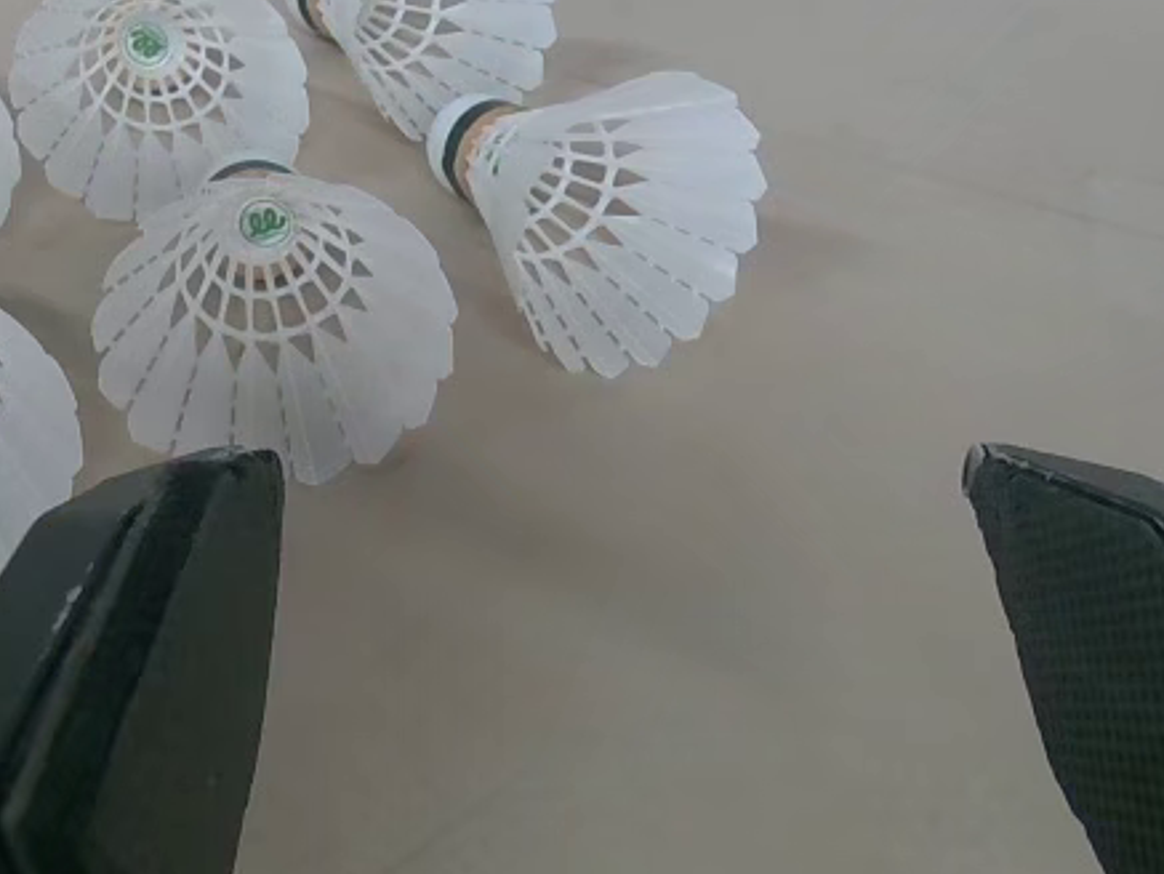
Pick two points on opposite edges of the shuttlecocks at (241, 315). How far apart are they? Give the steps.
Physical size ≈ 6.5 cm
Opposite edges: (104, 285), (450, 361)
Apparent size = √((450 - 104)² + (361 - 285)²) = 354 px
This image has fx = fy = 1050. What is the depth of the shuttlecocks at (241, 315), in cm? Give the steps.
Distance from the camera = focal length · physical size / apparent size = 1050 · 6.5 / 354 = 19.3 cm
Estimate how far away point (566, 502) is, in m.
0.181
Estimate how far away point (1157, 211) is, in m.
0.241
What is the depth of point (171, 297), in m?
0.194
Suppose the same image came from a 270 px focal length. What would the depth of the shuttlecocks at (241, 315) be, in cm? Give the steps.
Distance from the camera = focal length · physical size / apparent size = 270 · 6.5 / 354 = 5.0 cm
